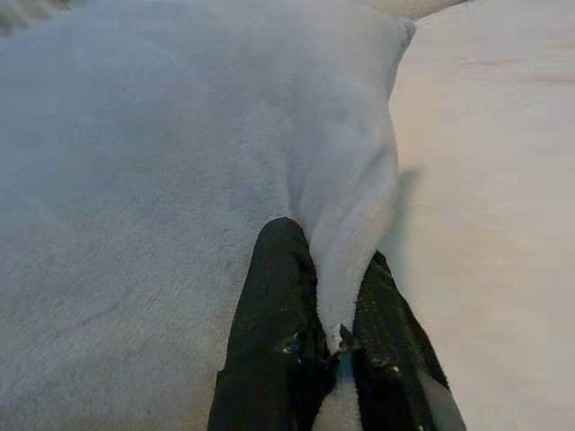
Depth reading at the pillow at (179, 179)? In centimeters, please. I'd say 10.9cm.
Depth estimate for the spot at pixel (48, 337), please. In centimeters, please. Roughly 7.9cm from the viewpoint.
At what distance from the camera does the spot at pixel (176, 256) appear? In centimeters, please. Maybe 9.6cm.
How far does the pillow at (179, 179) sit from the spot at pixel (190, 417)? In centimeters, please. They're about 6.3cm apart.
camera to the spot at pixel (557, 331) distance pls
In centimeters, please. Somewhere near 22.4cm.
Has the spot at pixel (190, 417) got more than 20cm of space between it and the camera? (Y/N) N
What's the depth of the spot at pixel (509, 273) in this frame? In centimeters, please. That's 26.5cm.
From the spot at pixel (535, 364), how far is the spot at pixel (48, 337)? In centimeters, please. I get 24.4cm.
